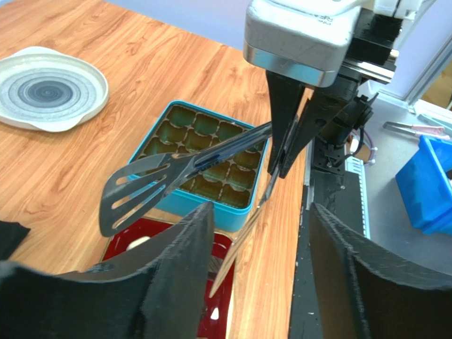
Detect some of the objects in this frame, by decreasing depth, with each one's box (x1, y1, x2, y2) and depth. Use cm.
1. blue plastic bin: [129, 101, 268, 232]; 43.5 cm
2. red tray: [102, 218, 234, 339]; 37.1 cm

